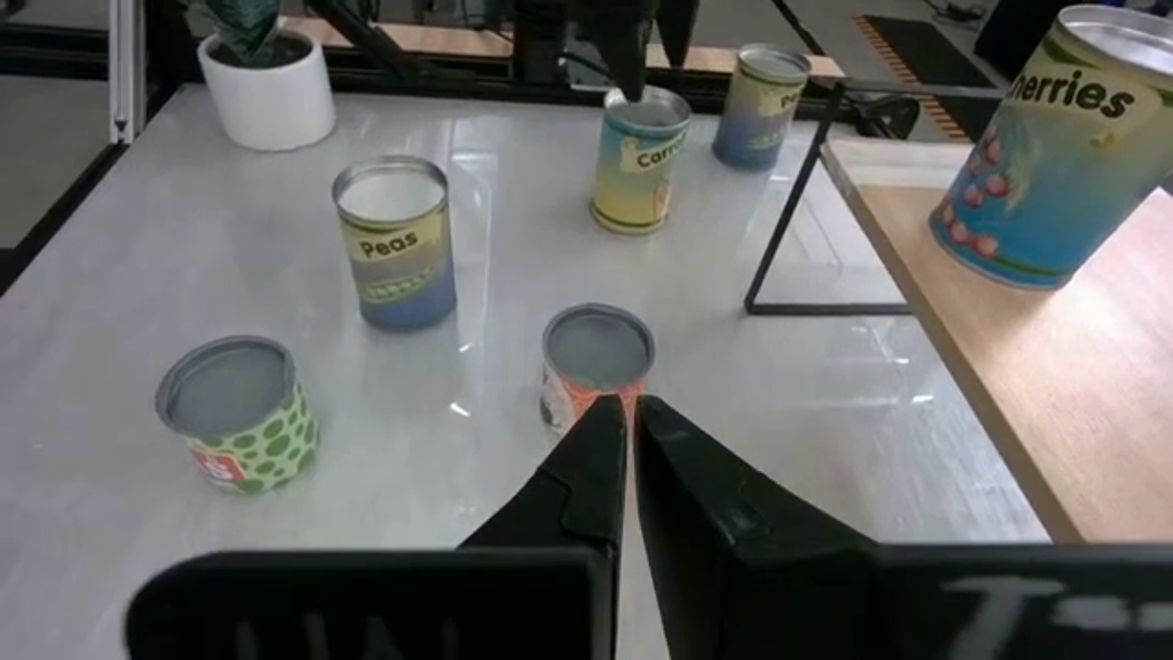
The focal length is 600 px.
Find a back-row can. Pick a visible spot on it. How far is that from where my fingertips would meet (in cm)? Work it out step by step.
Where the fingertips would meet: at (643, 434), depth: about 10.9 cm
Back-row can: at (772, 74), depth: about 52.2 cm
Forward = object depth - fingertip depth = 52.2 - 10.9 = 41.3 cm
Right of the fingertips: about 15.4 cm
Down from the fingertips: about -24.5 cm
Total distance = sqrt(forward^2 + right^2 + down^2) = sqrt(41.3^2 + 15.4^2 + (-24.5)^2) = 50.4 cm
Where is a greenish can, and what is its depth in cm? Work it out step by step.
Position in the image: (230, 396)
Edges: (207, 343), (266, 489)
Size in the image = sqrt((266 - 207)^2 + (489 - 343)^2) = 157 px
Physical size: about 8.2 cm
Distance = focal length * physical size / size in the image = 600 * 8.2 / 157 = 31.3 cm
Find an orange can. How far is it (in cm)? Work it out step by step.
Position in the image: (596, 340)
Edges: (544, 369), (648, 372)
Size in the image = sqrt((648 - 544)^2 + (372 - 369)^2) = 104 px
Physical size: about 5.7 cm
Distance = focal length * physical size / size in the image = 600 * 5.7 / 104 = 32.9 cm
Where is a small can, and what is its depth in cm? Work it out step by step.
Position in the image: (389, 189)
Edges: (382, 156), (422, 326)
Size in the image = sqrt((422 - 382)^2 + (326 - 156)^2) = 175 px
Physical size: about 10.9 cm
Distance = focal length * physical size / size in the image = 600 * 10.9 / 175 = 37.4 cm
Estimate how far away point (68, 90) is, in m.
0.570
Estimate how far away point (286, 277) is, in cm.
42.9
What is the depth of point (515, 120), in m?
0.613
